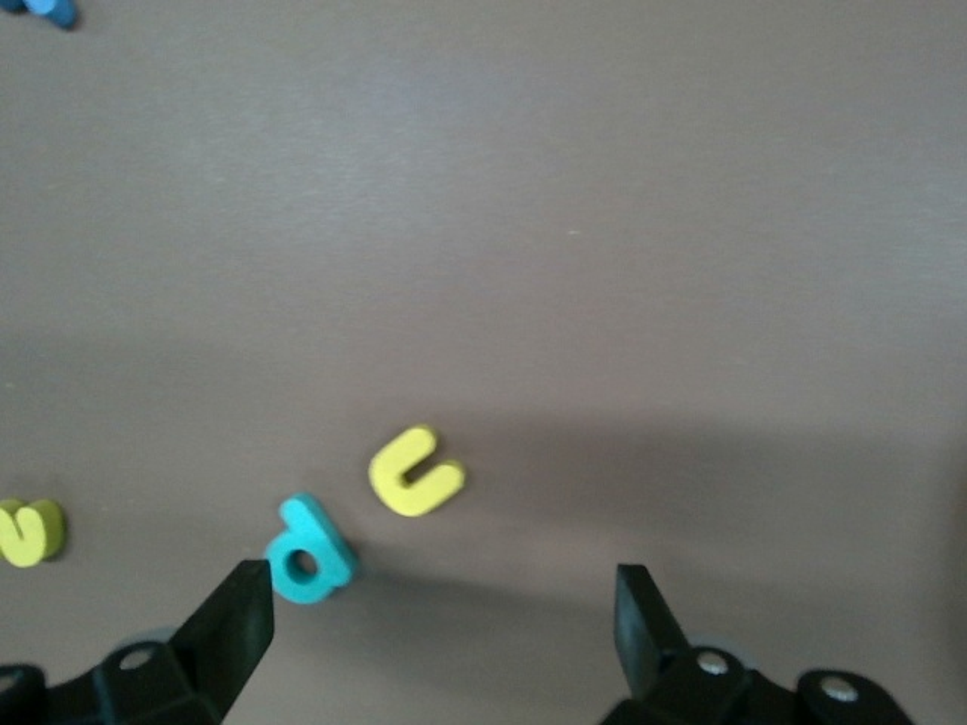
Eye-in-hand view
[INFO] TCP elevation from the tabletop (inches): 1.0
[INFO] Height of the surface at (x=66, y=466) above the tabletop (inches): 0.0
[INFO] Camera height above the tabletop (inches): 7.1
